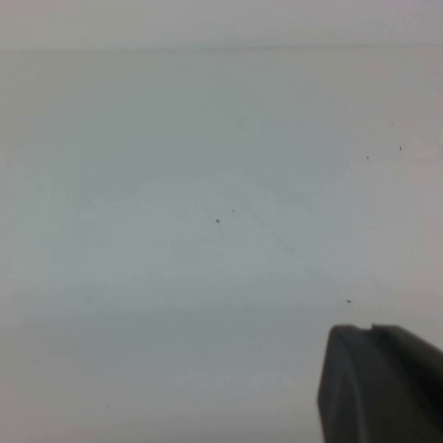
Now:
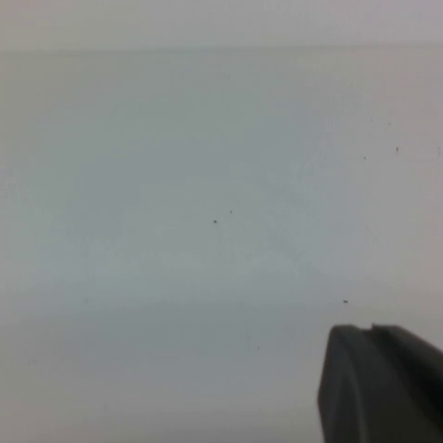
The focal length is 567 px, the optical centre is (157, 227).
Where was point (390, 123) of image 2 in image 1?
[393, 124]
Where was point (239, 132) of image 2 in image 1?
[242, 132]
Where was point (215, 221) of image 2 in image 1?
[217, 222]
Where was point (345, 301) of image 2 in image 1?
[348, 301]
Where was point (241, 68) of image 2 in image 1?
[243, 68]
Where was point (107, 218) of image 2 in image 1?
[109, 218]
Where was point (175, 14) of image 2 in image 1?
[177, 13]
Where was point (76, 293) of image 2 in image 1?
[77, 294]
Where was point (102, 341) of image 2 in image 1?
[103, 342]
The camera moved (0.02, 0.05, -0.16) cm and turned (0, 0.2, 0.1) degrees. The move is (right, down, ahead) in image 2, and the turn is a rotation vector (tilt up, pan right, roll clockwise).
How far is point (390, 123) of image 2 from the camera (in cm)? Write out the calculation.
In image 1: (393, 124)
Lens distortion: small
Without the rotation = (393, 124) rotated by (0, -0.2, -0.1) degrees = (391, 124)
Parallax in x = 391 − 390 = 1 px, too small to triangulate
Estimated depth ≈ 47.3 cm
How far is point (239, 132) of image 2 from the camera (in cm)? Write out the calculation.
In image 1: (242, 132)
Lens distortion: small
Without the rotation = (242, 132) rotated by (0, -0.2, -0.1) degrees = (240, 132)
Parallax in x = 240 − 239 = 1 px, too small to triangulate
Estimated depth ≈ 47.7 cm
